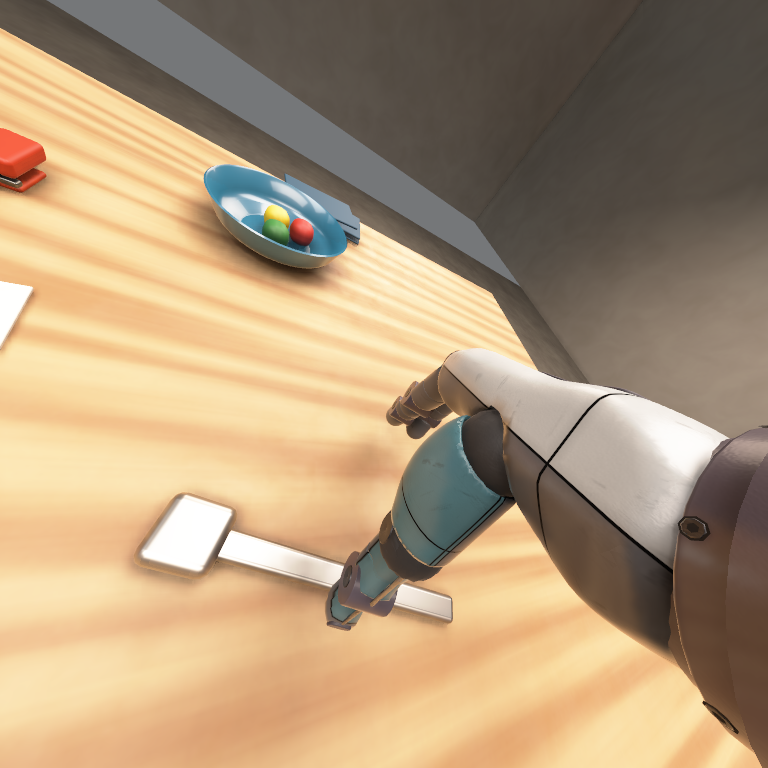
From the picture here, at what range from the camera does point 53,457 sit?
155 millimetres

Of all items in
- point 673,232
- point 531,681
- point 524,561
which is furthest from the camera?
point 673,232

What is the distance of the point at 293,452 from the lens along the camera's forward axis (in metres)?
0.23

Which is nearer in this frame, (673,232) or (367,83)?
(673,232)

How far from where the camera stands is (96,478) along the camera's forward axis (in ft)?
0.52

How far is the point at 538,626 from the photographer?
25.3 centimetres

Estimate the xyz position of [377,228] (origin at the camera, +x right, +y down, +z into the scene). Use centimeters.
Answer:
(-6.6, -157.3, 275.0)

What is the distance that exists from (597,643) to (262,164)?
3095 mm

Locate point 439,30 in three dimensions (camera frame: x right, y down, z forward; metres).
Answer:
(0.778, -4.955, 3.811)

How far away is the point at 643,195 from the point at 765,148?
894 mm

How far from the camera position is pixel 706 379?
2.64 metres

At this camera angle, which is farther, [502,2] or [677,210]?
[502,2]

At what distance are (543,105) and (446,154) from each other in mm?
1690

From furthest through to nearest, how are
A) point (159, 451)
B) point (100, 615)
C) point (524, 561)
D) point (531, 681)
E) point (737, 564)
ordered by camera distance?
point (524, 561) > point (531, 681) > point (159, 451) > point (100, 615) > point (737, 564)

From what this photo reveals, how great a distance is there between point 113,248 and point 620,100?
6407mm

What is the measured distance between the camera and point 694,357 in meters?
2.74

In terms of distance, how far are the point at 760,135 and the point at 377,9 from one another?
4.63 metres

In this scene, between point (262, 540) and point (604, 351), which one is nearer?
point (262, 540)

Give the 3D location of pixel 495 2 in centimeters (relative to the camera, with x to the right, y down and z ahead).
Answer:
(151.2, -517.4, 368.7)

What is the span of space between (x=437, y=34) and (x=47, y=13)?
4361 mm

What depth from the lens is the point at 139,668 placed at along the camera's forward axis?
0.13m

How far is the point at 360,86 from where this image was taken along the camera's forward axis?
413.5cm

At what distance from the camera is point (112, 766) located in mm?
113
